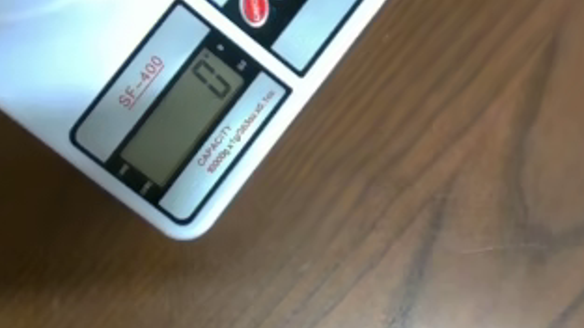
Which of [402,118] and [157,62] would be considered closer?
[157,62]

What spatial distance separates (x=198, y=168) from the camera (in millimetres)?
228

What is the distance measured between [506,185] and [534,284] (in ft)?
0.139

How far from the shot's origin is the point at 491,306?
248 millimetres

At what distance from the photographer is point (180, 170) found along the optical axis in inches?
8.91

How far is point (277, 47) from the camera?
0.780 ft

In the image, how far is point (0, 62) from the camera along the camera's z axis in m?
0.219

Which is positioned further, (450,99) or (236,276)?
(450,99)

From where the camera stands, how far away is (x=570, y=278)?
0.253 meters

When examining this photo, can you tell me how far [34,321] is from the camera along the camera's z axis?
0.228 meters

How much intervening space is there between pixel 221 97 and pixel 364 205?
72mm

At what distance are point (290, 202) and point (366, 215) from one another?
3.2 centimetres

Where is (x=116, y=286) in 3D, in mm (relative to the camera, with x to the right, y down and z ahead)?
(-70, 48, 233)

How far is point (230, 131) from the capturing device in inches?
9.11

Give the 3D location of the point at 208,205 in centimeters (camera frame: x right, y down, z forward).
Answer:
(-3.2, 1.6, 22.7)

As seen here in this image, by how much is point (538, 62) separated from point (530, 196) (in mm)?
57

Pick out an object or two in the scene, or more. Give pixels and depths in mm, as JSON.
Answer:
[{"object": "bare wooden table", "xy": [497, 263], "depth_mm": 251}, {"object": "white scale", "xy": [219, 95], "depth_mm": 232}]

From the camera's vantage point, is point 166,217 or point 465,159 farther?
point 465,159
